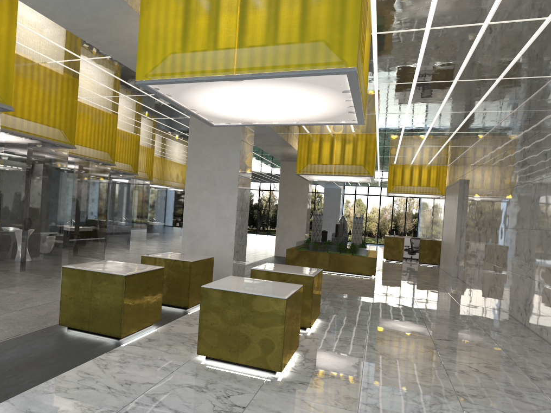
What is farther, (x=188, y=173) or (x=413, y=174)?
(x=413, y=174)

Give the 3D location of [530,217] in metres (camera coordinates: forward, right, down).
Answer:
(13.53, 6.20, 0.28)

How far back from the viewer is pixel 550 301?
11.6 meters

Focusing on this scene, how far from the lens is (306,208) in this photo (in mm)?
26719

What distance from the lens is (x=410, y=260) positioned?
103 ft

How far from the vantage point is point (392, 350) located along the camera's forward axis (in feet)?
30.0

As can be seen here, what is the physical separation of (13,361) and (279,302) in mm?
3839

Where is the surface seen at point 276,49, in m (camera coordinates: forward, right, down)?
(6.25, 0.01, -2.05)

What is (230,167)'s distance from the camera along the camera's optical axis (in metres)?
13.3

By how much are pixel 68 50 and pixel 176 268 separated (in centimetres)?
581

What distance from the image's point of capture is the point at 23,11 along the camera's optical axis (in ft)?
26.6

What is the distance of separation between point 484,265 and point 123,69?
14.1 m

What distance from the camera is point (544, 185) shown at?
1259 centimetres

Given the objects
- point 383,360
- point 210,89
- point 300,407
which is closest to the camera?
point 300,407

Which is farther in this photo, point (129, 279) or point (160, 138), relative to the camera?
point (160, 138)

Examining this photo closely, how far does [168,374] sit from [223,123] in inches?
213

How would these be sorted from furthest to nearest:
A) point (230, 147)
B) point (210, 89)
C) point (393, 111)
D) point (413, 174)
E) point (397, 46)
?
1. point (413, 174)
2. point (393, 111)
3. point (230, 147)
4. point (397, 46)
5. point (210, 89)

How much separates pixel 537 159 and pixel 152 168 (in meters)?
20.1

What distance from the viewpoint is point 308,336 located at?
934 centimetres

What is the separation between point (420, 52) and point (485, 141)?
10426 millimetres

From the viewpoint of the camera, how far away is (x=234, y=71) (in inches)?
250

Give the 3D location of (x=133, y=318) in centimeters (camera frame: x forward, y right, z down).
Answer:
(762, -240, 194)
